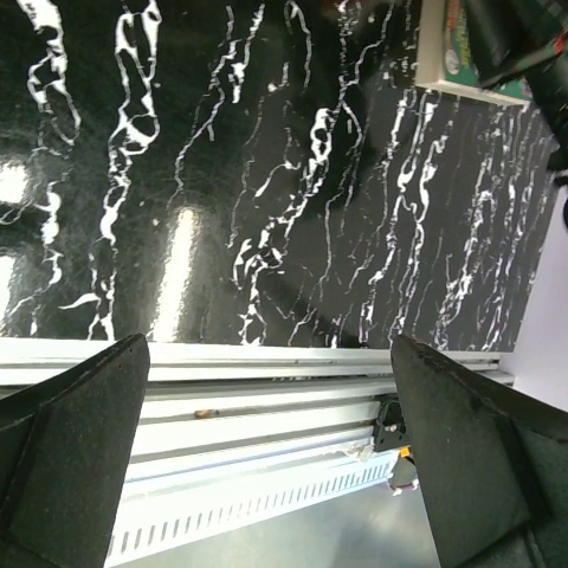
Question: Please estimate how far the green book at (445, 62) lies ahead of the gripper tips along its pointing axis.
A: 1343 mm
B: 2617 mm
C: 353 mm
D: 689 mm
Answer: C

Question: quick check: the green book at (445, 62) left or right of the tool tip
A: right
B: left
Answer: A

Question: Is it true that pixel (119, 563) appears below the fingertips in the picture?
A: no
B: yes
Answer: B

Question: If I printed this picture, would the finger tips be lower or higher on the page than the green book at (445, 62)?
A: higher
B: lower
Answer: B

